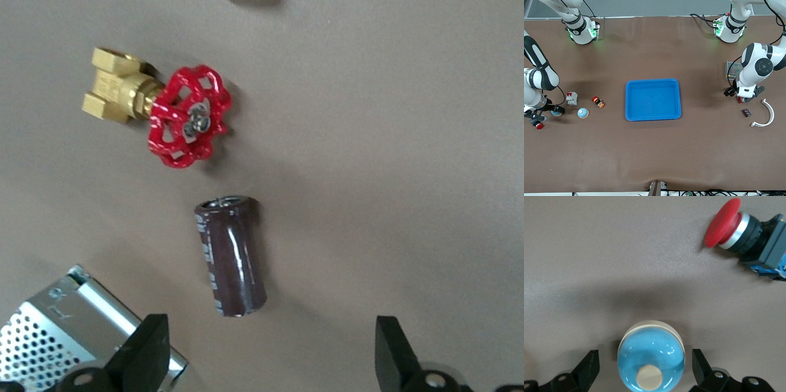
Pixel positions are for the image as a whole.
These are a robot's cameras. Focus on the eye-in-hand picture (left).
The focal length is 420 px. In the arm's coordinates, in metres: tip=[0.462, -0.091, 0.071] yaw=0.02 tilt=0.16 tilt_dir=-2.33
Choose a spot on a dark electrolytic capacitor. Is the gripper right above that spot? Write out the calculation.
Dark electrolytic capacitor: at (230, 256)
Spot straight below the gripper: (296, 265)
Error right in the image ≈ -0.032 m
Error up in the image ≈ 0.014 m
Image right, in the arm's axes = (cos(yaw), sin(yaw)) = (cos(0.02), sin(0.02)) = (1.000, 0.020)
Image up, in the arm's axes = (-sin(yaw), cos(yaw)) = (-0.020, 1.000)
Move = error right × image right + error up × image up = -0.032 × (1.000, 0.020) + 0.014 × (-0.020, 1.000) = (-0.032, 0.013) m
Target = tip + move = (0.462, -0.091) + (-0.032, 0.013) = (0.430, -0.078) m
Length of the move = √((-0.032)² + 0.013²) = 0.035 m
Lined up (within 0.02 m)? 0.035 ≥ 0.02, so no
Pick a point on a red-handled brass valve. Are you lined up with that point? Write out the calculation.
Red-handled brass valve: at (186, 116)
Spot straight below the gripper: (296, 265)
Error right in the image ≈ -0.042 m
Error up in the image ≈ 0.089 m
Image right, in the arm's axes = (cos(yaw), sin(yaw)) = (cos(0.02), sin(0.02)) = (1.000, 0.020)
Image up, in the arm's axes = (-sin(yaw), cos(yaw)) = (-0.020, 1.000)
Move = error right × image right + error up × image up = -0.042 × (1.000, 0.020) + 0.089 × (-0.020, 1.000) = (-0.044, 0.088) m
Target = tip + move = (0.462, -0.091) + (-0.044, 0.088) = (0.418, -0.003) m
Length of the move = √((-0.044)² + 0.088²) = 0.098 m
Lined up (within 0.02 m)? 0.098 ≥ 0.02, so no
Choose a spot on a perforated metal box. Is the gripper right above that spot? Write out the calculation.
Perforated metal box: at (54, 325)
Spot straight below the gripper: (296, 265)
Error right in the image ≈ -0.134 m
Error up in the image ≈ -0.025 m
Image right, in the arm's axes = (cos(yaw), sin(yaw)) = (cos(0.02), sin(0.02)) = (1.000, 0.020)
Image up, in the arm's axes = (-sin(yaw), cos(yaw)) = (-0.020, 1.000)
Move = error right × image right + error up × image up = -0.134 × (1.000, 0.020) + (-0.025) × (-0.020, 1.000) = (-0.134, -0.028) m
Target = tip + move = (0.462, -0.091) + (-0.134, -0.028) = (0.328, -0.119) m
Length of the move = √((-0.134)² + (-0.028)²) = 0.137 m
Lined up (within 0.02 m)? 0.137 ≥ 0.02, so no
